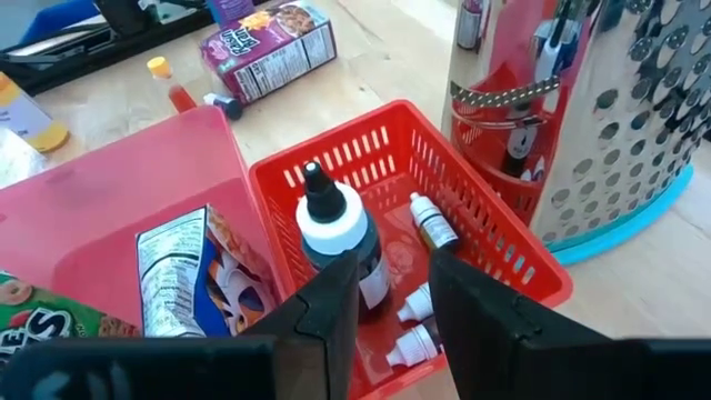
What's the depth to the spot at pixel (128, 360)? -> 35 millimeters
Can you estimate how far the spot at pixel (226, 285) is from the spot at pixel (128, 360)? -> 144 millimeters
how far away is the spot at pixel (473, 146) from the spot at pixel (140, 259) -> 172 millimeters
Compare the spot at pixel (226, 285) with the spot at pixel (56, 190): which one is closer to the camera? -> the spot at pixel (226, 285)
